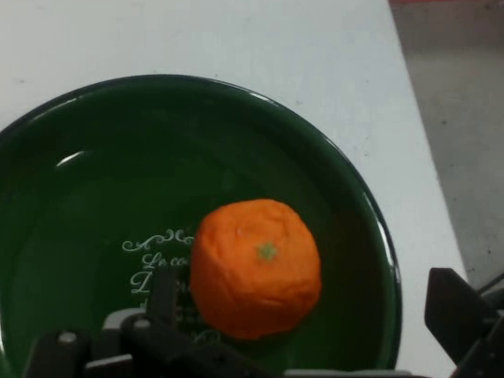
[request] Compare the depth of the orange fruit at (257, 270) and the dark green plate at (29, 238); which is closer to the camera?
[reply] orange fruit
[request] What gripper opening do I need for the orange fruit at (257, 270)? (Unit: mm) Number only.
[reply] 59
